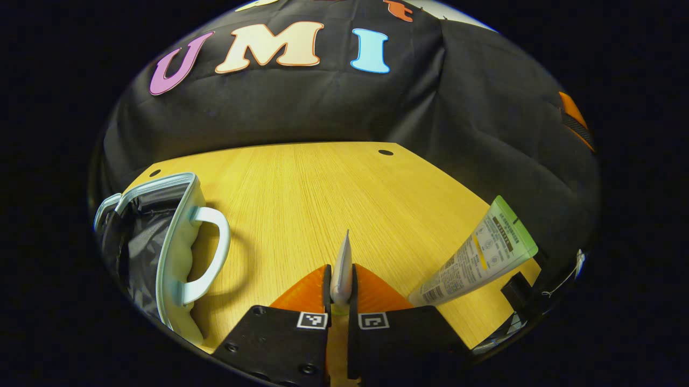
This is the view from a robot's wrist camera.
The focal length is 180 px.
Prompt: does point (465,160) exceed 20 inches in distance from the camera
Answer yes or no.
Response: yes

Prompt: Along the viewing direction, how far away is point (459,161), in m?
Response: 0.683 meters

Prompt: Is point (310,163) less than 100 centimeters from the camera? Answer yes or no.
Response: yes

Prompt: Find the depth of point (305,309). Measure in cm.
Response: 7.4 centimeters

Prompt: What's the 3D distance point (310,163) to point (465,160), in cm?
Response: 72.3 centimeters

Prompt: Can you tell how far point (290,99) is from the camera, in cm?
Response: 45.7 centimeters

